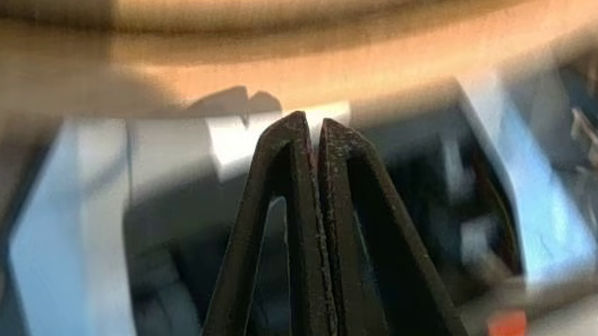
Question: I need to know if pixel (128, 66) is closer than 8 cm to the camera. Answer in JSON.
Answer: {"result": false}

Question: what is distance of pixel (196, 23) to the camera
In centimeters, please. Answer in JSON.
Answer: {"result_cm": 16.7}

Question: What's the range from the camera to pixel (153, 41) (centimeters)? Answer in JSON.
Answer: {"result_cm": 16.4}

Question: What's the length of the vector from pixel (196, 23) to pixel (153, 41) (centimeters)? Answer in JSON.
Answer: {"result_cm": 1.1}

